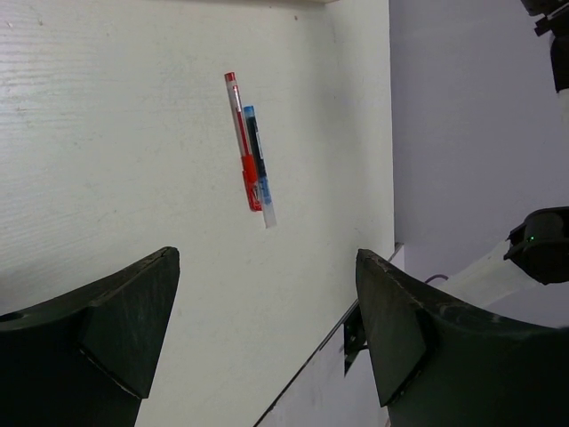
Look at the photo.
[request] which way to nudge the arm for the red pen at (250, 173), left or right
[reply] left
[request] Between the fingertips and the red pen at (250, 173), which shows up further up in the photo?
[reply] the red pen at (250, 173)
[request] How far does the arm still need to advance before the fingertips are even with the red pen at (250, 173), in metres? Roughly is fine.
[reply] ~0.19 m
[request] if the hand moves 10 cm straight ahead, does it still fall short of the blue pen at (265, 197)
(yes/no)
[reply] yes
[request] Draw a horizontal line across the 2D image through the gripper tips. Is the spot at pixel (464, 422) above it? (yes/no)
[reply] no
